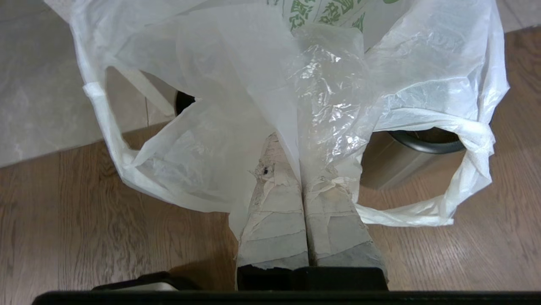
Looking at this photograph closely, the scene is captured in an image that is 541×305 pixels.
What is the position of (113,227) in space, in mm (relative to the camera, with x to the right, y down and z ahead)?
(-425, 204, 734)

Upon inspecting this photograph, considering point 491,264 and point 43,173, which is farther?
point 43,173

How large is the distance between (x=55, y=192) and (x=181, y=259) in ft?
1.410

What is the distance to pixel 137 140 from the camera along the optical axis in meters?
0.806

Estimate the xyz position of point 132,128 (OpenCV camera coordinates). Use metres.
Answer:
(-0.417, -0.074, 0.821)

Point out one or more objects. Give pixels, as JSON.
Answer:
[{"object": "trash bag", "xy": [262, 97]}]

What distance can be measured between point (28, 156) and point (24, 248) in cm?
27.1

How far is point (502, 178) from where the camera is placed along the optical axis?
2.323ft

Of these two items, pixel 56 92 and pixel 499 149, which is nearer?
pixel 499 149

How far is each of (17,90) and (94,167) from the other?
42.5 centimetres

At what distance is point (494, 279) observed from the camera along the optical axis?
62.3 centimetres

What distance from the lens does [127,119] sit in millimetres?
833

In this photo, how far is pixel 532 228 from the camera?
2.153ft

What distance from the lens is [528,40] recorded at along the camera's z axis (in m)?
0.844

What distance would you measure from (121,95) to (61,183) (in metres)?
0.313

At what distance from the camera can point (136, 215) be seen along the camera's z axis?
739mm

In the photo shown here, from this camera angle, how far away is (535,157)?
0.718m
